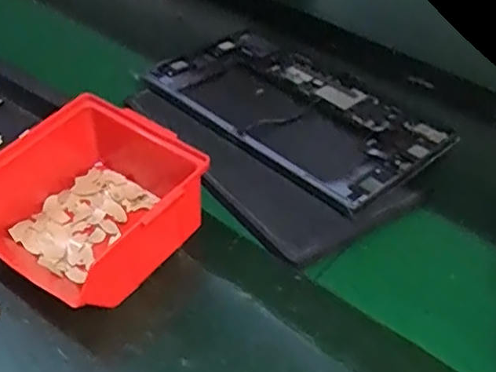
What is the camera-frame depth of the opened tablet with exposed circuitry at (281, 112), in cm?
53.9
